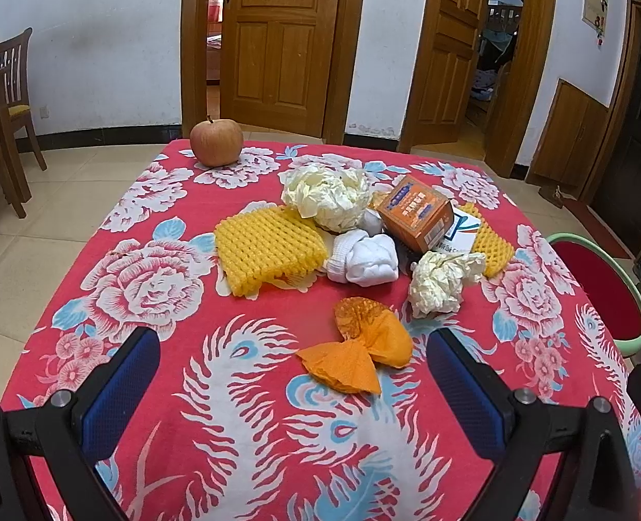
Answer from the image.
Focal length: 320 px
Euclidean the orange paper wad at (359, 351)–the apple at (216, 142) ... 30.0 centimeters.
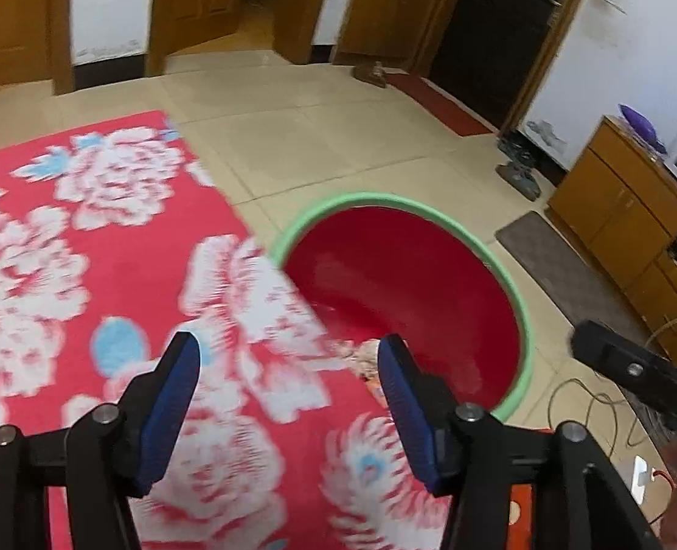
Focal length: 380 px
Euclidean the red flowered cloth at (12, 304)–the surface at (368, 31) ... 243.8 centimeters.
